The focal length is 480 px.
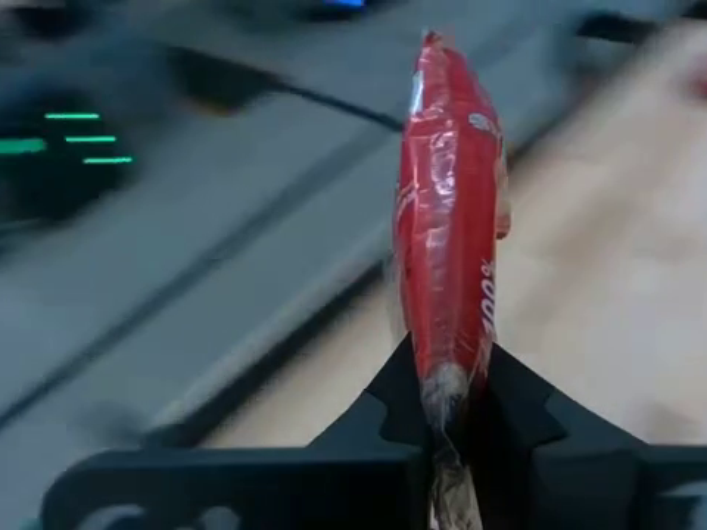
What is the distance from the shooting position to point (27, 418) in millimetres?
1549

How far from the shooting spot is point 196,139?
2528mm

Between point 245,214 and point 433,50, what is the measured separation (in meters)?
1.925

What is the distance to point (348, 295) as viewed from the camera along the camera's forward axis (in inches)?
15.03

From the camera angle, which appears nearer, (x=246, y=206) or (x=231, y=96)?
(x=246, y=206)

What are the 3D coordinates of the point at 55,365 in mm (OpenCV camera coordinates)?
(-989, 337, 1681)

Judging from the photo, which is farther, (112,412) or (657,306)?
(112,412)

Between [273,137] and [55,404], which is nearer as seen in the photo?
[55,404]

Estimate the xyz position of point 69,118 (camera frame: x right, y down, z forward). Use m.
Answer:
(-1.247, -0.649, 2.233)

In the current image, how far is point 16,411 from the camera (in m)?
1.597

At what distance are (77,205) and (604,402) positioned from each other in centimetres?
257.7

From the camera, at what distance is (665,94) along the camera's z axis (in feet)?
1.436

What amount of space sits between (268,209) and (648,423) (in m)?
1.801

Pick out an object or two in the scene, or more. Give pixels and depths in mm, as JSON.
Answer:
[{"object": "bag", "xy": [444, 206], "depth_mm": 80}]

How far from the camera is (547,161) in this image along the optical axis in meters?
0.423

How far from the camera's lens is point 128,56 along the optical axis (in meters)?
2.418

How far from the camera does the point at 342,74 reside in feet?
8.339

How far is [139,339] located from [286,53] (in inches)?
76.65
